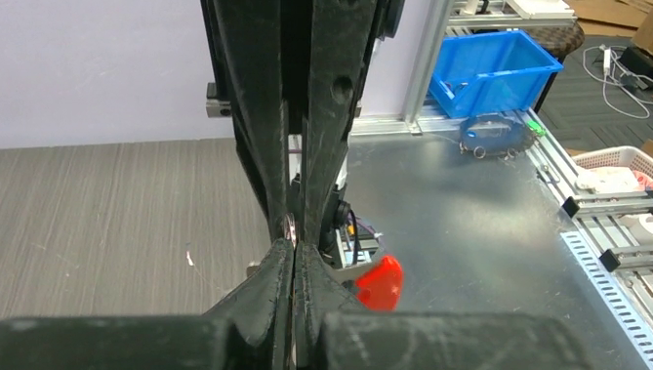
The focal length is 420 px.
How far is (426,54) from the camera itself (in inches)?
31.90

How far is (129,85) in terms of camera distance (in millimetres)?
750

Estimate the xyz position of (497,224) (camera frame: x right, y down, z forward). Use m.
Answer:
(0.292, 0.068, 0.743)

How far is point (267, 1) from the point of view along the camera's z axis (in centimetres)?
13.9

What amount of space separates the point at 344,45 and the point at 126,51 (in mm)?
679

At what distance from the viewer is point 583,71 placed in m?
2.817

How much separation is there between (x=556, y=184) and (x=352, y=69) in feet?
2.590

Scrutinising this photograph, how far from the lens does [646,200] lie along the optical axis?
77.6 cm

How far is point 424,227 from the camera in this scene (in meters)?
0.721

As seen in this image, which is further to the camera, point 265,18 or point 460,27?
point 460,27

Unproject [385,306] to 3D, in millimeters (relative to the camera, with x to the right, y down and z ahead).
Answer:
(29, 60, 210)

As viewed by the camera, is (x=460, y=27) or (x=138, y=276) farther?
(x=460, y=27)

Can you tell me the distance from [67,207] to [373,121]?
60.6cm

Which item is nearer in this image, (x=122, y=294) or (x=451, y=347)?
(x=451, y=347)

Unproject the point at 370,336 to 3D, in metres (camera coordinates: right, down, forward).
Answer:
(0.003, 0.012, 0.034)

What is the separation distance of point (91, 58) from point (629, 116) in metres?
2.759

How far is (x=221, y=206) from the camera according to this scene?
0.716 metres

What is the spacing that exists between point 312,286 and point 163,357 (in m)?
0.067

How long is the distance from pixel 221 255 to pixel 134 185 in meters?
0.223

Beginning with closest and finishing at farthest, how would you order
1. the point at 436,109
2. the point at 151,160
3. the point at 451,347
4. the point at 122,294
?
the point at 451,347 → the point at 122,294 → the point at 151,160 → the point at 436,109

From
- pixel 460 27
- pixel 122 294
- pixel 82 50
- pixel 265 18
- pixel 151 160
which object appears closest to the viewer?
pixel 265 18

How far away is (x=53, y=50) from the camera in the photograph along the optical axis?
0.679 metres

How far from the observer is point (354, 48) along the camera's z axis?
0.153m
